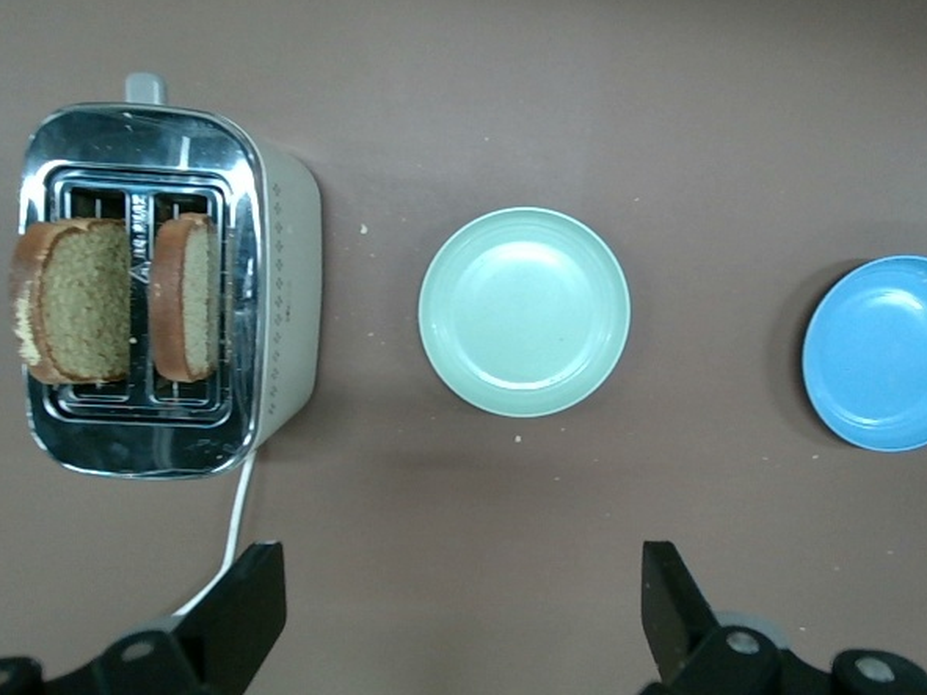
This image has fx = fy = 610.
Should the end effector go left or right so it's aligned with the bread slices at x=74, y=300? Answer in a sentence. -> To bring the tool in line with the bread slices at x=74, y=300, nudge it left.
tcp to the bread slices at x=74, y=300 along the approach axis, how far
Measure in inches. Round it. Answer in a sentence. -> The forward distance from the fingertips along the gripper's pointing direction to the bread slices at x=74, y=300 is 8 inches.
